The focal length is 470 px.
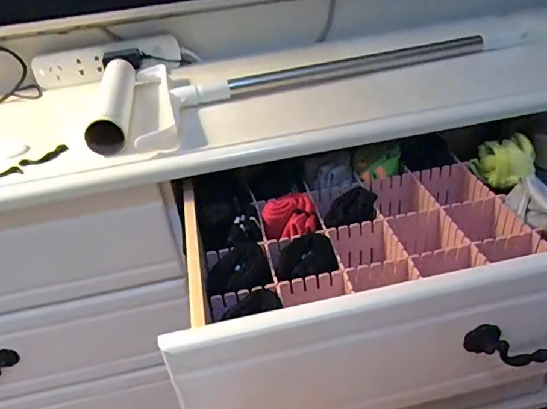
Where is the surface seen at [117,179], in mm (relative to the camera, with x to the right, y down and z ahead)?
(-163, -26, 494)

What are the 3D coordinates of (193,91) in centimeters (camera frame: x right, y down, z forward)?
(-9.9, -14.1, 58.6)

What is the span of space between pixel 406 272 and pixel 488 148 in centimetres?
22.1

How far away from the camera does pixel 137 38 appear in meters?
0.735

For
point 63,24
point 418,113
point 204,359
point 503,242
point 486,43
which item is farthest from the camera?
point 63,24

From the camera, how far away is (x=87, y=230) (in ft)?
1.717

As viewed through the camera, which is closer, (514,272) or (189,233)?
(514,272)

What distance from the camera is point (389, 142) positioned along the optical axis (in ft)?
1.722

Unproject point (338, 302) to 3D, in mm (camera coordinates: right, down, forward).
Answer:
(47, 70, 338)

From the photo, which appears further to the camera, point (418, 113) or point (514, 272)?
point (418, 113)

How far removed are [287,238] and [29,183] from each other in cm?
27.2

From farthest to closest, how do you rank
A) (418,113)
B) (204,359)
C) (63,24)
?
(63,24) → (418,113) → (204,359)

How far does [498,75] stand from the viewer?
718 mm

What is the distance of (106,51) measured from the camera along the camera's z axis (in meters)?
0.730

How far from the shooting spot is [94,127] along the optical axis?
1.595 feet

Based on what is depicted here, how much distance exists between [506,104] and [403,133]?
4.66 inches

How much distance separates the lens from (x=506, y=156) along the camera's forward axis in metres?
0.519

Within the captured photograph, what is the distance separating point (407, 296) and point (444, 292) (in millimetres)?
27

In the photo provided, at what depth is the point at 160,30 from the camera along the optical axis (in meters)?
0.729

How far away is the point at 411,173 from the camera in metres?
0.552

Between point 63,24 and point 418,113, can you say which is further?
point 63,24

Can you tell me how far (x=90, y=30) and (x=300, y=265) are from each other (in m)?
0.520

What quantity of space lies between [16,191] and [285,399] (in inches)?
13.39
